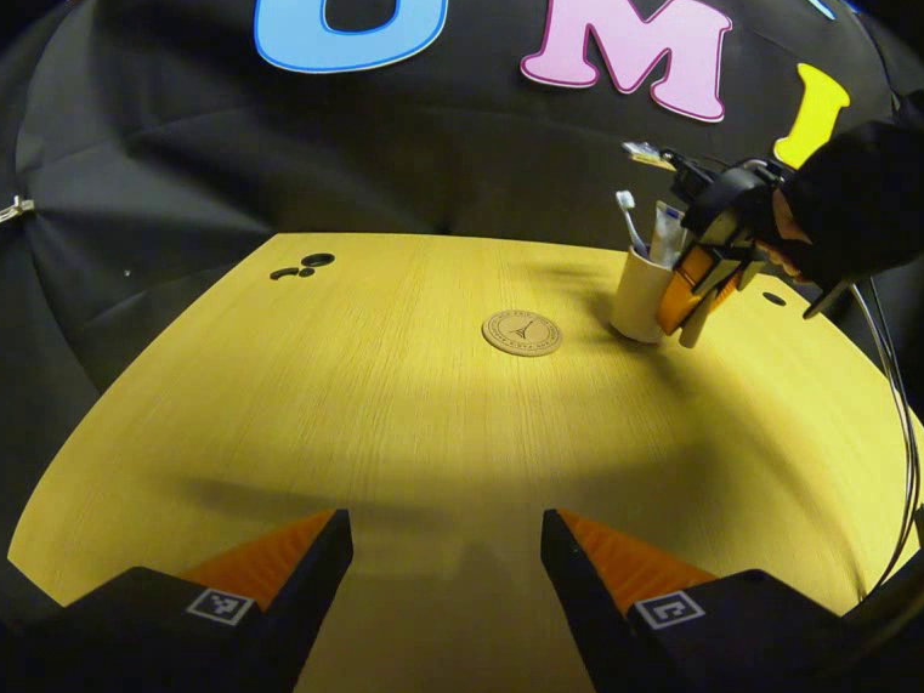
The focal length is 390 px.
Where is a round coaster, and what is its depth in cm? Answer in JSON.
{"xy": [523, 333], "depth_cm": 41.5}
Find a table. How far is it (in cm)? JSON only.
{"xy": [356, 422], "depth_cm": 29.8}
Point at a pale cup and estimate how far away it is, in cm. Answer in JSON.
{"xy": [639, 299], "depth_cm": 38.5}
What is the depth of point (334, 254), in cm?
57.0
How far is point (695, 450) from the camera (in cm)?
27.9
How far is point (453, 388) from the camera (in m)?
0.338
